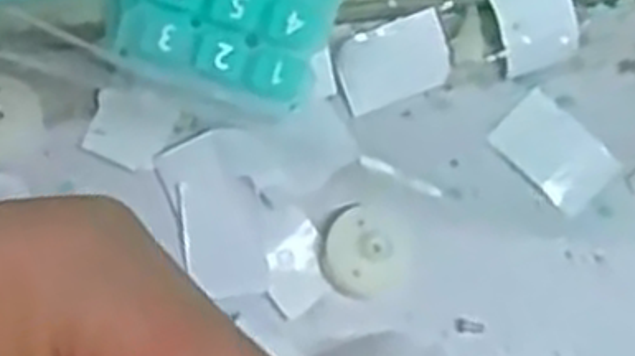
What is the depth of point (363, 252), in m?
0.297
